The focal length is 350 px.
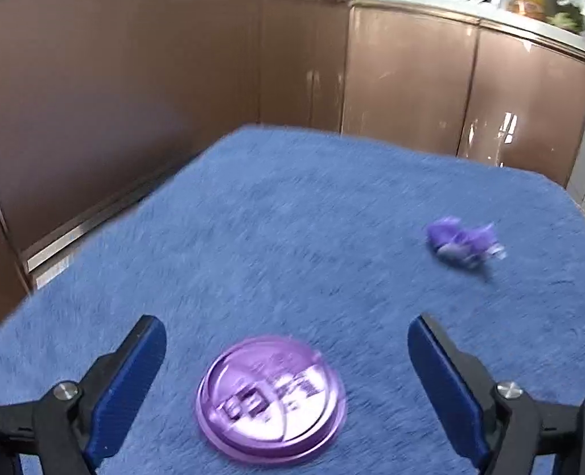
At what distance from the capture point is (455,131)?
3.618 feet

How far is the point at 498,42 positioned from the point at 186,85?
1004 mm

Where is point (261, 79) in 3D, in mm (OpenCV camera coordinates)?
(-66, -338, 697)

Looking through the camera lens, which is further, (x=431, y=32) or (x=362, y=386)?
(x=431, y=32)

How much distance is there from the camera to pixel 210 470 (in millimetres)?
153

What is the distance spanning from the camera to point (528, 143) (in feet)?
3.269

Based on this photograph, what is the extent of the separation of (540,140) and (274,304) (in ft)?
3.934

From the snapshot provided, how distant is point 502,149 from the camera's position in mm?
1056

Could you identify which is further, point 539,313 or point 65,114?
point 65,114

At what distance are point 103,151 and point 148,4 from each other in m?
0.212

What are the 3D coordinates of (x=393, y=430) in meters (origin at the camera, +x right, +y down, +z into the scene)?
(0.059, 0.114, 0.176)

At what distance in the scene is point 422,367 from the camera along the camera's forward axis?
100mm

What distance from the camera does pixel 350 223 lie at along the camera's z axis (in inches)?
14.01

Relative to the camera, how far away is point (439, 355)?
0.090 m

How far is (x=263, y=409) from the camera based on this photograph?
0.547 feet

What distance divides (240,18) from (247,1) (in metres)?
0.040
